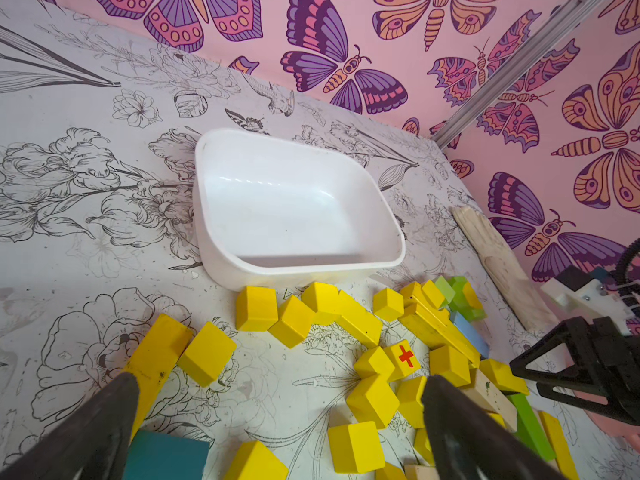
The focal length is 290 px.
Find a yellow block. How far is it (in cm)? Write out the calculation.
Location: (357, 454)
Opposite edges: (331, 453), (380, 443)
Apparent size = √((380 − 331)² + (453 − 443)²) = 50 px
True size ≈ 4.0 cm
Distance from the camera = focal length × true size ÷ apparent size = 290 × 4.0 ÷ 50 = 23.2 cm
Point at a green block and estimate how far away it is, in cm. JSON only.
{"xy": [529, 433], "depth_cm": 31.8}
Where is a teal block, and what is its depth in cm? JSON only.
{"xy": [165, 460], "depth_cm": 17.7}
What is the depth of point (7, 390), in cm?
18.0
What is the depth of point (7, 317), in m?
0.199
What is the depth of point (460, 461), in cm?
8.0
